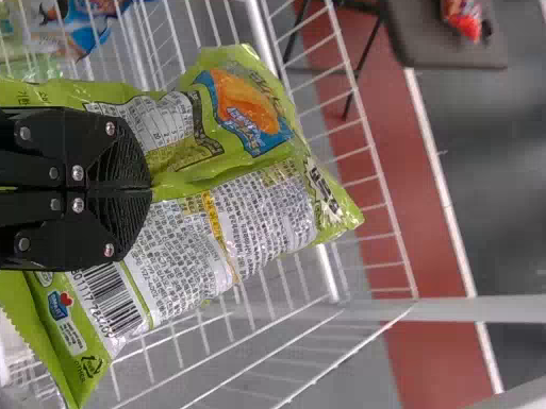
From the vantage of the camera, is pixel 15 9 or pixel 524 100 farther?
pixel 524 100

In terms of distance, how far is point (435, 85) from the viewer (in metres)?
2.663

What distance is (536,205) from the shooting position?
3.393 m

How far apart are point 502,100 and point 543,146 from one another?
2.582ft

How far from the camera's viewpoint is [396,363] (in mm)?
1986

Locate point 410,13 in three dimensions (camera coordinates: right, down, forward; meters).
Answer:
(0.351, -0.492, 1.036)

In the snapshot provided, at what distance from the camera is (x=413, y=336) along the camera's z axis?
209.0 centimetres

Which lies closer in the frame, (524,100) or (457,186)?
(457,186)

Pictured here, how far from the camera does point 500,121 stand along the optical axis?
10.630ft

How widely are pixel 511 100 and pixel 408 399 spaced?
2761 millimetres

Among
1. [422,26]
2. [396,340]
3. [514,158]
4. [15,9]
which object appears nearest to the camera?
[15,9]

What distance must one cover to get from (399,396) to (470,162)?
1.648m

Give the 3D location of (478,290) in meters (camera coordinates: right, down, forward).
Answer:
(1.271, 0.535, 2.556)

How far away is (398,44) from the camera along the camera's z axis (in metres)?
0.999

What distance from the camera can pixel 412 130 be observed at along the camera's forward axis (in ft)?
7.839

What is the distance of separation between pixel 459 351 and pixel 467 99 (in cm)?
174.1

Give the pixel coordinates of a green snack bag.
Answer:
(254,221)

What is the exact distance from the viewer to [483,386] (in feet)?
7.868
